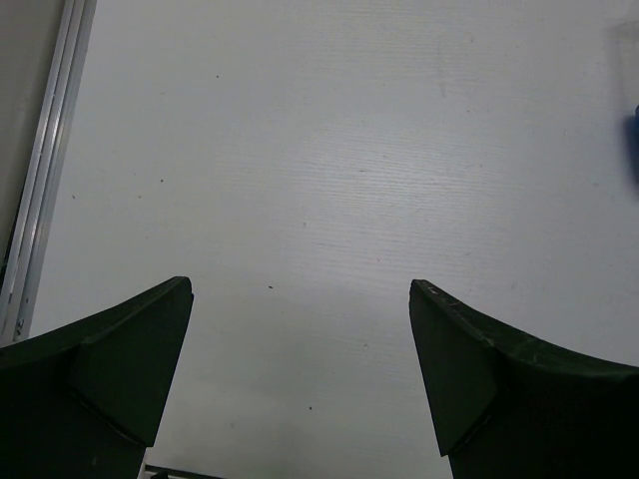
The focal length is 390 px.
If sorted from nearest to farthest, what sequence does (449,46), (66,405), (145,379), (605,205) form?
1. (66,405)
2. (145,379)
3. (605,205)
4. (449,46)

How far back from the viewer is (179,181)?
1.267 ft

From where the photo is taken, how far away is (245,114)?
1.275 ft

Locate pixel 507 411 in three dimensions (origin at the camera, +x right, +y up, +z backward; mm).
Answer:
(37, -32, -74)

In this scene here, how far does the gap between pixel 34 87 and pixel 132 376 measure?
0.480 meters

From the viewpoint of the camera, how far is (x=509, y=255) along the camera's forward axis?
0.353 m

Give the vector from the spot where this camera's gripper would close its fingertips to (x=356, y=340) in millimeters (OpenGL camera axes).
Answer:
(46, -71, -205)

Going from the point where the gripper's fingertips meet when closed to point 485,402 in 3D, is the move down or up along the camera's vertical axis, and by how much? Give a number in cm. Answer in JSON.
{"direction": "down", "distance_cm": 1.7}

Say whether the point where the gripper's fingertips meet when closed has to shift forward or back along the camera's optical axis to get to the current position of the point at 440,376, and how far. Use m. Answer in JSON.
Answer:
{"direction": "back", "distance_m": 0.037}

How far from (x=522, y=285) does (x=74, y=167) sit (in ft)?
1.477

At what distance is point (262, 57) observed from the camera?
1.295ft

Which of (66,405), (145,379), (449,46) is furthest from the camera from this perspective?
(449,46)

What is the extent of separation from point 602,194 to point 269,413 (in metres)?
0.363

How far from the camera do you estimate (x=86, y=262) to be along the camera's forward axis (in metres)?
0.385

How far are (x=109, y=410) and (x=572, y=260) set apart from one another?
381 millimetres

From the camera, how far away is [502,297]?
1.145 ft

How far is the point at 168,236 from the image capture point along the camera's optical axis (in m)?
0.381

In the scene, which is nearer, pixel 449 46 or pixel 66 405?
pixel 66 405

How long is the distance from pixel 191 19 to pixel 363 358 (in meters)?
0.384

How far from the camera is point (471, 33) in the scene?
1.248 ft

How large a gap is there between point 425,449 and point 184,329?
0.284 m

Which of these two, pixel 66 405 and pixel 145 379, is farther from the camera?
pixel 145 379

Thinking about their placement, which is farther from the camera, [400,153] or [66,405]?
[400,153]

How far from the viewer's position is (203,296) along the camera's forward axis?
14.60 inches

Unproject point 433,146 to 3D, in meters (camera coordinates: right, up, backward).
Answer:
(0.115, 0.092, -0.370)

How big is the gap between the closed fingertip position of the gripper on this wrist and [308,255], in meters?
0.218

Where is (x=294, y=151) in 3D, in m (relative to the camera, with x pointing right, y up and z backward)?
(-0.017, 0.089, -0.380)
